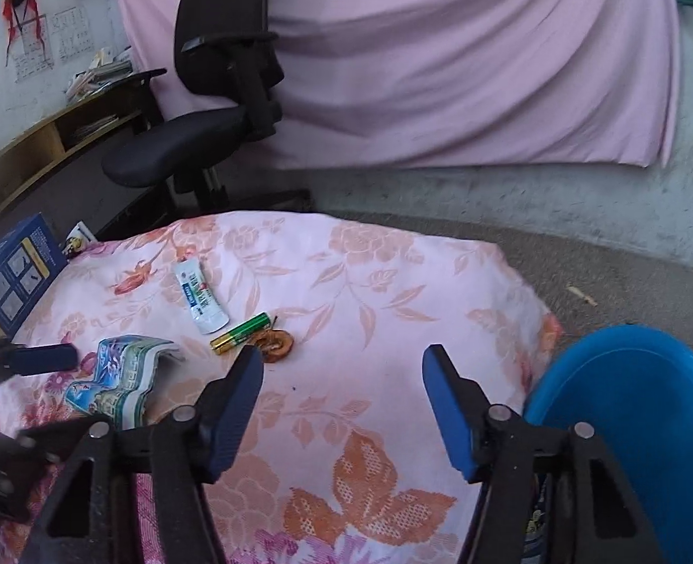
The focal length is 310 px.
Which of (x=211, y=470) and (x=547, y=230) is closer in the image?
(x=211, y=470)

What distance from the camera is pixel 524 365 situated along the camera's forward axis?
0.184 meters

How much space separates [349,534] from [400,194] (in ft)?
3.422

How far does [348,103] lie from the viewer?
0.790 metres

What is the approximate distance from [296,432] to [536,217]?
107.9 centimetres

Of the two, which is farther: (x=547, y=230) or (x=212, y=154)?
(x=547, y=230)

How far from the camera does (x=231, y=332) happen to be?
0.180 meters

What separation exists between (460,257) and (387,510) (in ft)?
0.567

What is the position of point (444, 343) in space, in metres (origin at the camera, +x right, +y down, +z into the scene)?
(0.054, 0.034, 0.161)

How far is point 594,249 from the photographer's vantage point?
859 mm

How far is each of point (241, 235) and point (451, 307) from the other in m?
0.182

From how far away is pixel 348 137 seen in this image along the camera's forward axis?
86.6 cm

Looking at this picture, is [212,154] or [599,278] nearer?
[212,154]

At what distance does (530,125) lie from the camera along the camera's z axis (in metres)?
0.660

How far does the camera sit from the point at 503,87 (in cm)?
62.1

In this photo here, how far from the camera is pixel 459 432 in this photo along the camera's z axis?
0.245ft

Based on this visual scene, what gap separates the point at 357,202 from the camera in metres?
1.110

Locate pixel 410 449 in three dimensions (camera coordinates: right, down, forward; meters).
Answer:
(0.028, 0.073, 0.119)

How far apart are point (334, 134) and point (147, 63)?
0.742 m

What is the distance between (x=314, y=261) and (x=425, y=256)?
81 millimetres

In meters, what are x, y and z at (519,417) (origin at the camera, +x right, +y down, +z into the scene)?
(0.049, 0.038, 0.071)

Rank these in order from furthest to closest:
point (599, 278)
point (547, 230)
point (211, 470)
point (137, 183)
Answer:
1. point (547, 230)
2. point (599, 278)
3. point (137, 183)
4. point (211, 470)

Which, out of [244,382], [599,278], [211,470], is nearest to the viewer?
[211,470]
